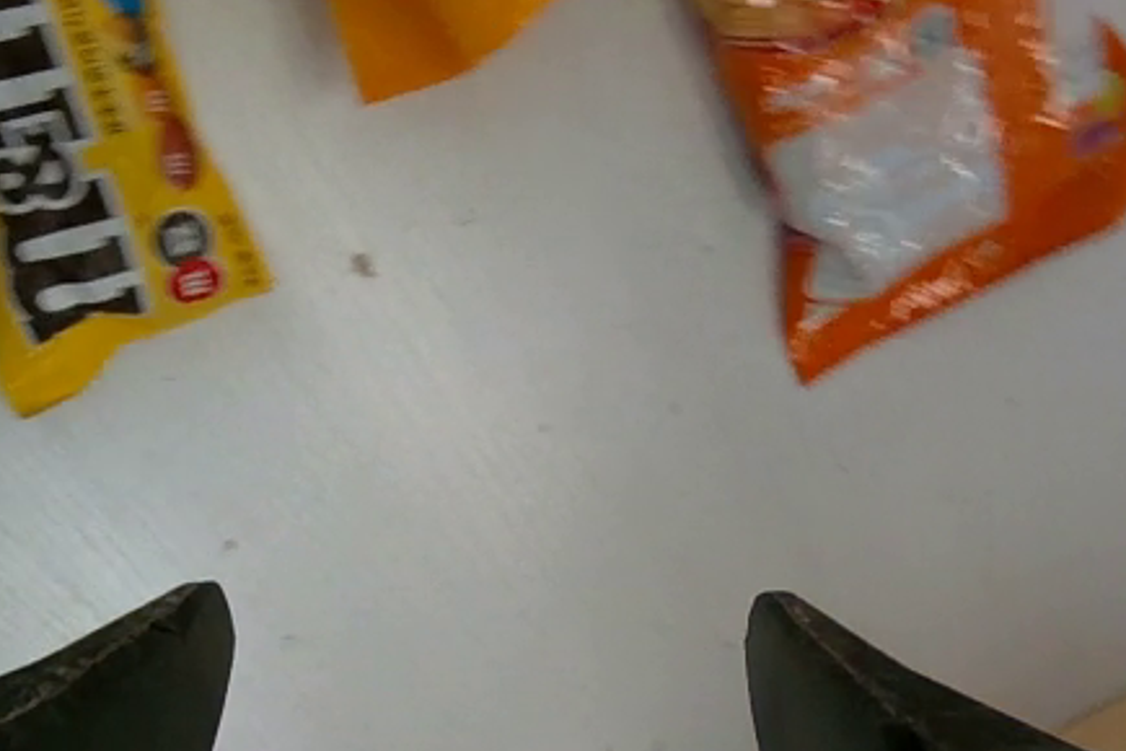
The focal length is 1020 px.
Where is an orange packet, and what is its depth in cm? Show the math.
Location: (948, 123)
Edges: (747, 129), (1105, 26)
Size in pixels = sqrt((1105 - 747)^2 + (129 - 26)^2) = 373 px
Physical size: about 9.9 cm
Distance from the camera = focal length * physical size / size in pixels = 1020 * 9.9 / 373 = 27.1 cm
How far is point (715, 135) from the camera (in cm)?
28.3
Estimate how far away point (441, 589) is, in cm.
29.8
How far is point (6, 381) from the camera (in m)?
0.22
